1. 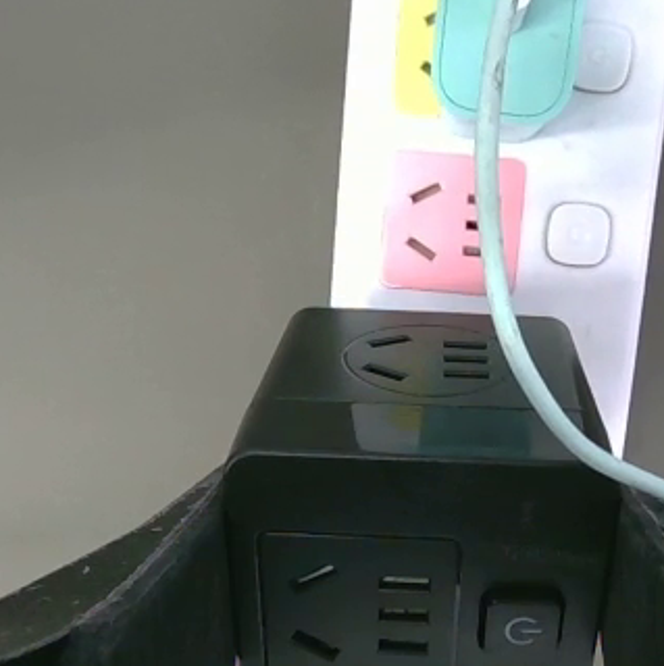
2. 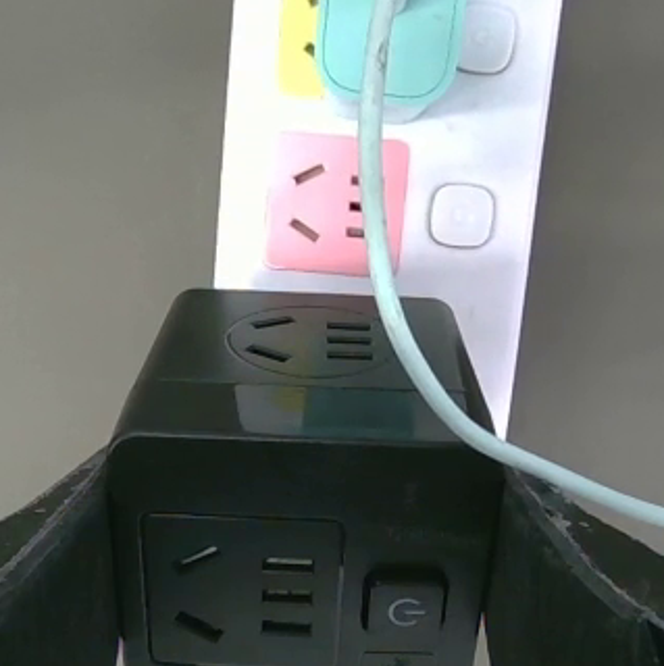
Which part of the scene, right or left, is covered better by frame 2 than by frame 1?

right

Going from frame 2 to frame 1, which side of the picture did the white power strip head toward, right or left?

right

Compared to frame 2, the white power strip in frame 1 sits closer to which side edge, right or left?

right

